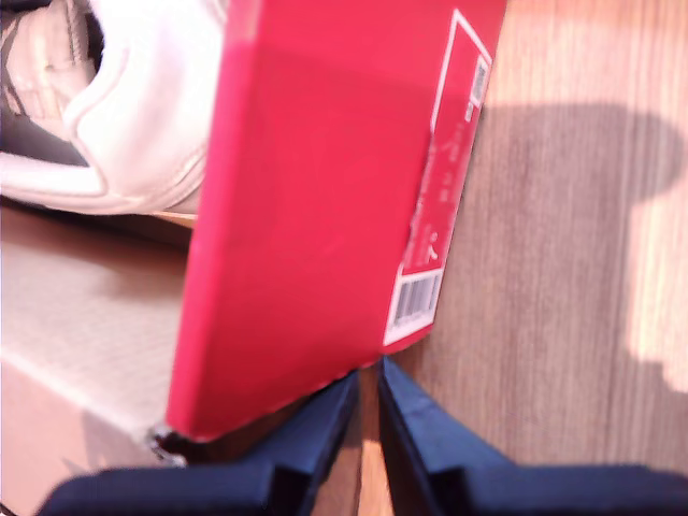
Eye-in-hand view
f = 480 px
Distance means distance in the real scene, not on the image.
Input: Please determine how far apart the point at x=650, y=57 and the point at x=561, y=310 are.
Output: Looks like 7 cm.
Input: Does the point at x=442, y=326 fall at a range of less than 8 cm from the camera? True or false?
Output: false
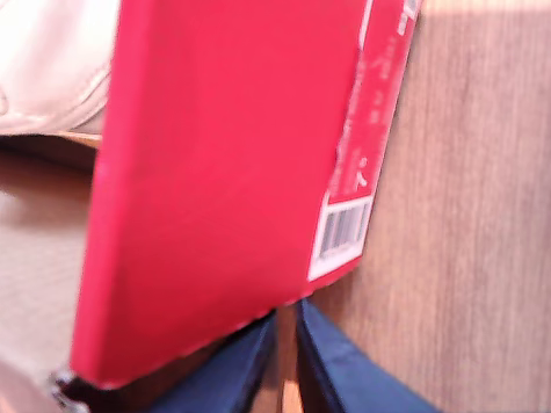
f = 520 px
Input: Please determine how far apart the point at x=544, y=183 and the point at x=283, y=283 are.
Output: Looks like 7 cm.
Input: Does the point at x=283, y=283 fall at a range of less than 6 cm from the camera? True or false?
Output: false
